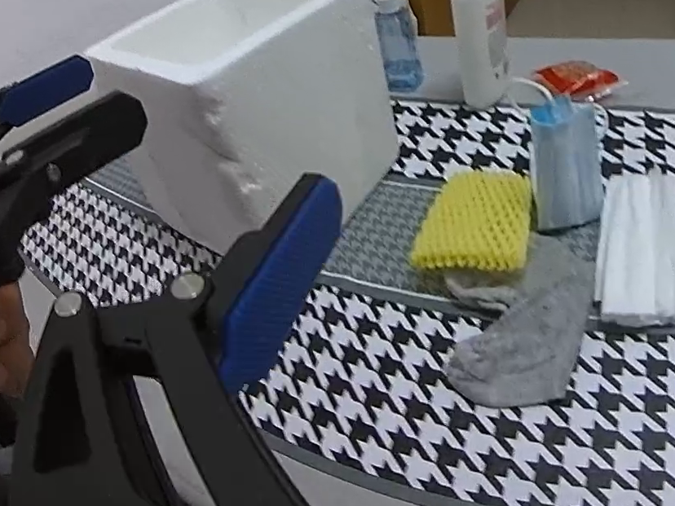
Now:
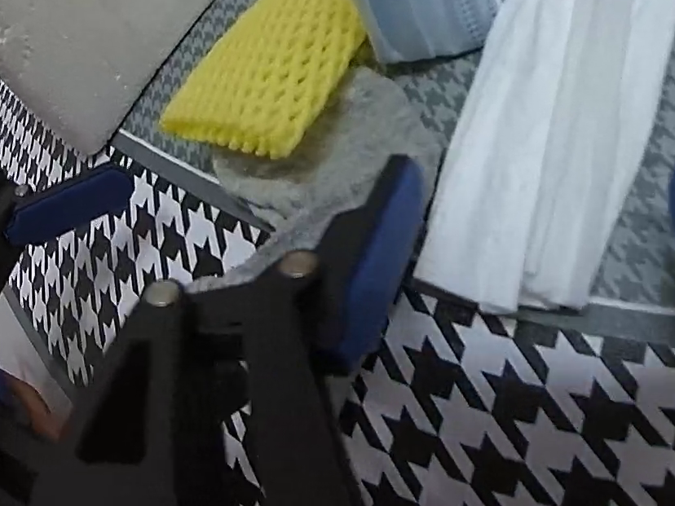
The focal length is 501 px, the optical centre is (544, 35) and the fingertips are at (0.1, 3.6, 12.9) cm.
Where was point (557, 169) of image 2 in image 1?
[659, 267]
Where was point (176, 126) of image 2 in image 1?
[432, 257]
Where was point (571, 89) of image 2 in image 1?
[656, 232]
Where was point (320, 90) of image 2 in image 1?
[525, 238]
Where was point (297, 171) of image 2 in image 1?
[508, 282]
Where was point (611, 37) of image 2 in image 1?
[669, 210]
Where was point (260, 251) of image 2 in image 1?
[497, 322]
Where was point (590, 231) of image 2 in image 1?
out of view
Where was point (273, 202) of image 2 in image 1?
[501, 298]
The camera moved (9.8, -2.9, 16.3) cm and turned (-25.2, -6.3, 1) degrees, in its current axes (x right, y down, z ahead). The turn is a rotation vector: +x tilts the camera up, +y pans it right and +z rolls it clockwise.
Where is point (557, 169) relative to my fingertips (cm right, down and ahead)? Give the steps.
In image 1: (659, 267)
Lens distortion: too large to triangulate
Estimated depth ≈ 13.0 cm
Right of the camera = (x − centre x) × depth ÷ focal length = (557 − 544) × 13.0 ÷ 501 = 0.3 cm
Down from the camera = (y − centre y) × depth ÷ focal length = (169 − 35) × 13.0 ÷ 501 = 3.5 cm
Offset = (right, down, depth) − fingertips = (0.3, 3.5, 13.0) − (0.1, 3.6, 12.9) = (0.2, -0.1, 0.1) cm
Is that point where the fingertips would close? yes
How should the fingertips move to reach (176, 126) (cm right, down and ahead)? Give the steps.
In image 1: (432, 257)
Lens distortion: too large to triangulate
Estimated depth ≈ 14.5 cm
Right of the camera ≈ -13.5 cm
Down from the camera ≈ 3.3 cm
Offset = (right, down, depth) − fingertips = (-13.5, 3.3, 14.5) − (0.1, 3.6, 12.9) = (-13.6, -0.3, 1.6) cm
Is that point where the fingertips would close? no
